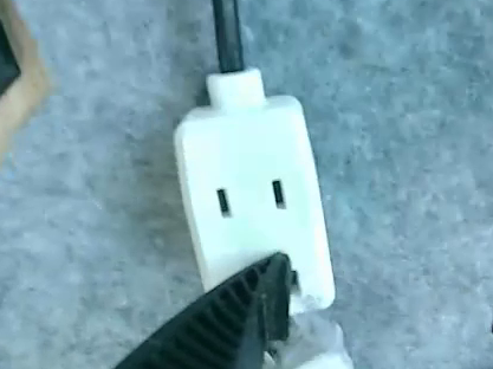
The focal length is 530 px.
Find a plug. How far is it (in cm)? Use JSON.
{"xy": [250, 188], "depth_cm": 12.5}
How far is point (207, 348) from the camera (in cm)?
9.5
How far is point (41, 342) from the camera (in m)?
0.140
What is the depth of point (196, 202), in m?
0.125
